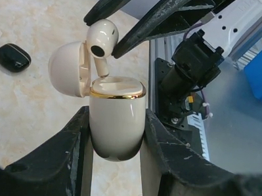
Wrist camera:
Question: Under 0.05 m from the camera, the cream charging case near x=116, y=119? (yes/no)
Answer: no

Question: Give an estimate of the distance between the cream charging case near x=116, y=119 and the surface at x=34, y=113. Tell me briefly.
Answer: Around 0.351 m.

Question: Is the surface at x=20, y=146 more remote from the camera than the whitish earbud near x=100, y=39? (yes/no)
Answer: yes

Question: How far from the camera would you say the surface at x=34, y=113 is? Tell me briefly.
Answer: About 0.424 m.

Question: Could you work out the distance between the surface at x=206, y=147 and the surface at x=133, y=140? Tell me briefly.
Answer: Just about 0.496 m.

